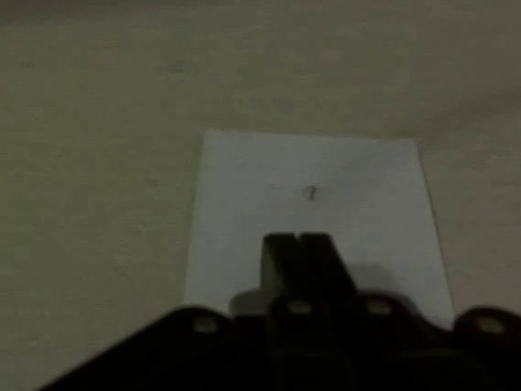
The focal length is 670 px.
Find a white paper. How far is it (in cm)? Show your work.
Location: (230, 179)
Edge pixels: (192, 217), (438, 232)
Apparent span = √((438 - 192)² + (232 - 217)²) = 246 px
Physical span ≈ 8.2 cm
Distance from the camera = focal length × physical span / apparent span = 670 × 8.2 / 246 = 22.3 cm
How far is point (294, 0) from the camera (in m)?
0.323
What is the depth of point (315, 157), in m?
0.249
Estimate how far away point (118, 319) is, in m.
0.205
